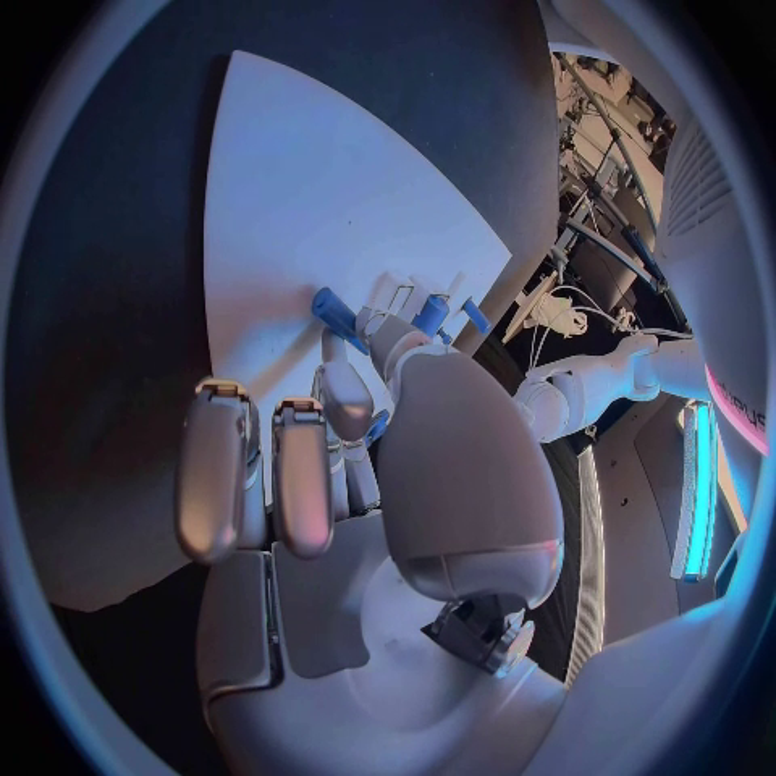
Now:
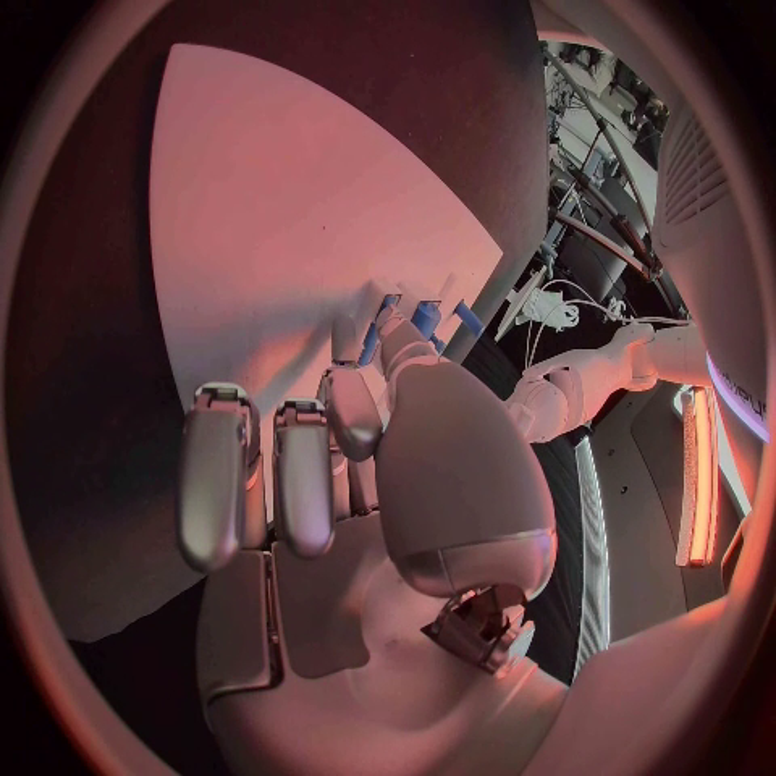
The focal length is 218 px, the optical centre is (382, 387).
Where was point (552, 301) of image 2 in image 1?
[560, 307]
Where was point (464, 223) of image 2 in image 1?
[475, 226]
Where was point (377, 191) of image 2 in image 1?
[397, 195]
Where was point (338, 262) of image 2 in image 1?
[360, 255]
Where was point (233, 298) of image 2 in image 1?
[269, 279]
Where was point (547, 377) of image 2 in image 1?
[549, 379]
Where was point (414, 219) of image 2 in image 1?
[429, 220]
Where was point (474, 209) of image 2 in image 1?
[484, 213]
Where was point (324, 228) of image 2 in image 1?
[350, 225]
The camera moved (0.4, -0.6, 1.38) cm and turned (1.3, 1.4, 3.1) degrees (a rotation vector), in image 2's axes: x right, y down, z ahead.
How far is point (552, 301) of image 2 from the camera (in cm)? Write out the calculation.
Match in image 1: (560, 307)
Lens distortion: too large to triangulate
Depth by eye ≈ 130.5 cm
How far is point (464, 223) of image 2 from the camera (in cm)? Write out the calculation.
Match in image 1: (475, 226)
Lens distortion: too large to triangulate
Depth by eye ≈ 16.0 cm
